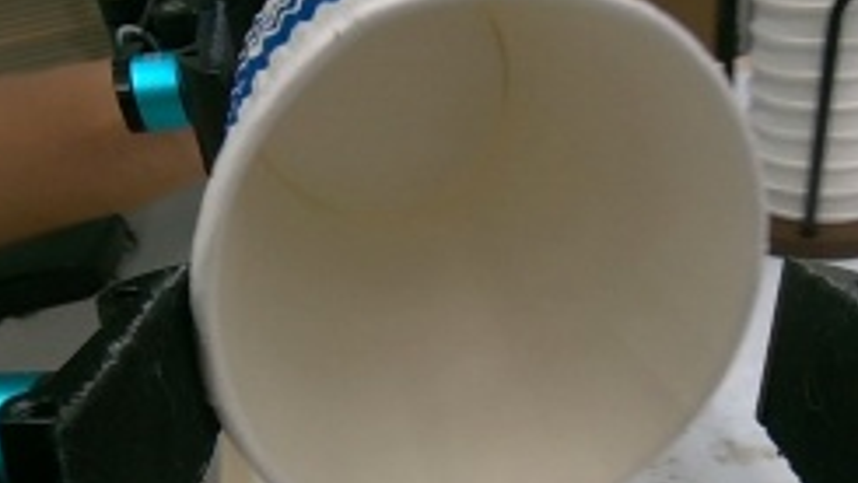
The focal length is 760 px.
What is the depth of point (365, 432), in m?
0.136
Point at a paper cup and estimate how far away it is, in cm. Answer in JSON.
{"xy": [478, 239], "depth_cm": 16.2}
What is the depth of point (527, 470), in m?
0.137
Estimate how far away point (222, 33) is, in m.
0.155
